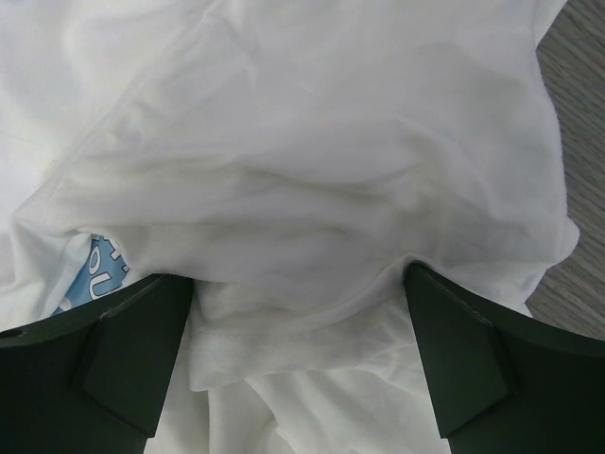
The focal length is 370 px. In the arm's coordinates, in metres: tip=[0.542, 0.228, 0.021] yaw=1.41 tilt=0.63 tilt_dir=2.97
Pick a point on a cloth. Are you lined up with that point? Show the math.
Cloth: pixel (274, 151)
Where the gripper would land if lowered straight down: (297, 271)
Error right in the image ≈ -0.008 m
Error up in the image ≈ 0.047 m
Image right, in the arm's axes = (cos(yaw), sin(yaw)) = (cos(1.41), sin(1.41)) = (0.160, 0.987)
Image up, in the arm's axes = (-sin(yaw), cos(yaw)) = (-0.987, 0.160)
Move = error right × image right + error up × image up = -0.008 × (0.160, 0.987) + 0.047 × (-0.987, 0.160) = (-0.048, 0.000) m
Target = tip + move = (0.542, 0.228) + (-0.048, 0.000) = (0.494, 0.228) m
Distance to move = √((-0.048)² + 0.000²) = 0.048 m
Lined up (within 0.02 m)? 0.048 ≥ 0.02, so no
